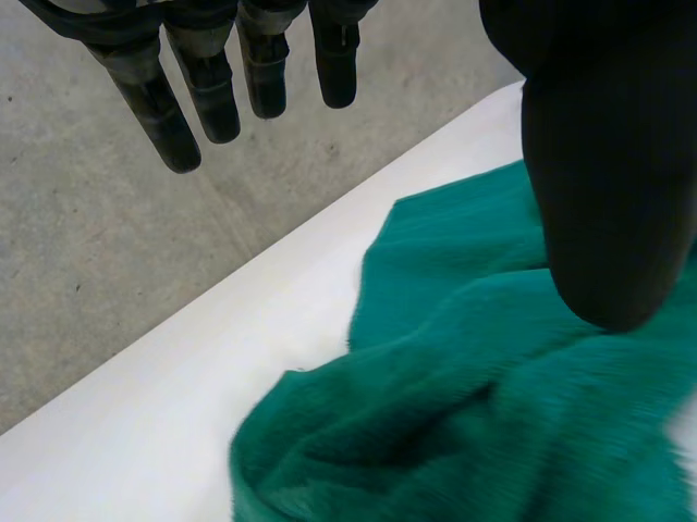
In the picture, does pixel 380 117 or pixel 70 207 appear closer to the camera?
pixel 70 207

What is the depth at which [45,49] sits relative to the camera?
490 mm

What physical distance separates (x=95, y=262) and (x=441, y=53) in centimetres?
69.6

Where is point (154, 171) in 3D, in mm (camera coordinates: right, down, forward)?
(-261, -125, 568)

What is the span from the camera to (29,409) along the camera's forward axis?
1.709 ft

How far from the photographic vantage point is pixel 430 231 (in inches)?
16.18

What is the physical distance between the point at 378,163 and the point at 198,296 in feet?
1.252

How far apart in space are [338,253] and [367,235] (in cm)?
4.2

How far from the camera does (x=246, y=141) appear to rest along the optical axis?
63.2cm

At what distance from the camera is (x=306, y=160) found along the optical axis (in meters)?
0.688

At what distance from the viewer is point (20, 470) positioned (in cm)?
40.8

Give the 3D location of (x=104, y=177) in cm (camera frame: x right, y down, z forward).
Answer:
(-31.1, -11.0, 53.7)

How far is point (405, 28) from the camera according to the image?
2.486 feet

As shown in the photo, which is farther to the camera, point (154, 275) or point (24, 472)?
point (154, 275)

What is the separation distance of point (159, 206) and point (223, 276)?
13.4cm

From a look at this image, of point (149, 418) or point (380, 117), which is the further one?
point (380, 117)

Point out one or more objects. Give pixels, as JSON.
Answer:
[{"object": "towel", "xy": [489, 414]}]

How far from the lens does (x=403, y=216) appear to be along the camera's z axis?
485 millimetres
